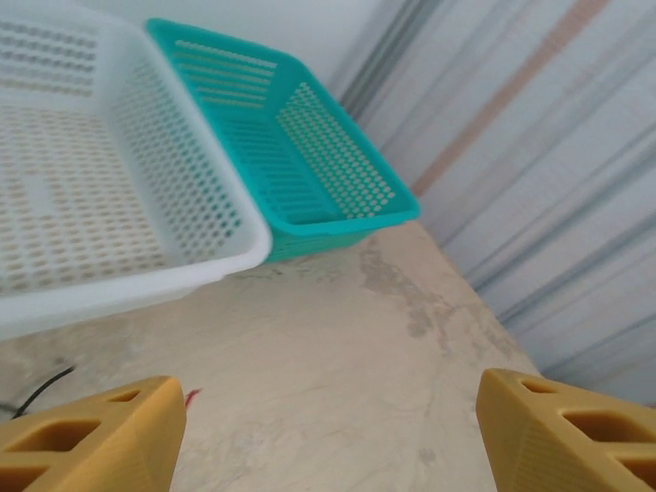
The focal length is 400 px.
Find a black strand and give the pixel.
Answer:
(48, 382)

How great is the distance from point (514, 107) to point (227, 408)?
64.2 cm

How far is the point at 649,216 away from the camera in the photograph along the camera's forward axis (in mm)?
571

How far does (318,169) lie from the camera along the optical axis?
62.7cm

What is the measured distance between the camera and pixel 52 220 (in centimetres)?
35.4

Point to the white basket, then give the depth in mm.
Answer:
(104, 297), 234 mm

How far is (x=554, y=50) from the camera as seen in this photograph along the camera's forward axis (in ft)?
2.037

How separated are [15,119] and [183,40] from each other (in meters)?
0.221

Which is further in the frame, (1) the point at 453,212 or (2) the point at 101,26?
(1) the point at 453,212

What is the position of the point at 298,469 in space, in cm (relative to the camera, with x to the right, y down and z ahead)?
(-2.1, 19.1, 33.5)

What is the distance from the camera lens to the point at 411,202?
21.05 inches

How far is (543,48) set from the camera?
630 millimetres

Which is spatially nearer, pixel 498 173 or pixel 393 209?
pixel 393 209

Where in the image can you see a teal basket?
(309, 219)

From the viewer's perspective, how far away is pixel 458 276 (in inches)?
27.20

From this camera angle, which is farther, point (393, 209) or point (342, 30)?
point (342, 30)

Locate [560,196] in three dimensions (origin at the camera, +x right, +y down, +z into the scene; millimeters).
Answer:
(383, -76, 643)

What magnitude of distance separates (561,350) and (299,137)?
1.853 feet

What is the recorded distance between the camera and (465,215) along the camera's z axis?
2.468 ft

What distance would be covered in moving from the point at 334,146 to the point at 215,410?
16.33 inches
